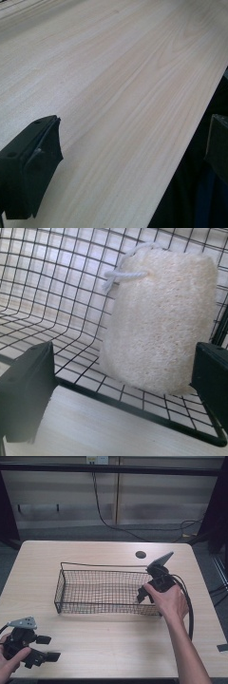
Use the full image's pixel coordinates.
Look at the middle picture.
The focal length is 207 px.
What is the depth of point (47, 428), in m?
0.21
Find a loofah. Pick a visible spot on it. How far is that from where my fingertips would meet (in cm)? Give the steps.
Where the fingertips would meet: at (121, 353), depth ~ 11.2 cm
Loofah: at (161, 317), depth ~ 11.0 cm
Ahead = object depth - fingertip depth = 11.0 - 11.2 = -0.2 cm
Right of the fingertips ~ 2.1 cm
Down from the fingertips ~ -1.9 cm
Distance = sqrt(ahead**2 + right**2 + down**2) = sqrt((-0.2)**2 + 2.1**2 + (-1.9)**2) = 2.8 cm
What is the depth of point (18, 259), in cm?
19.4
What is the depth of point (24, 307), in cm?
20.0
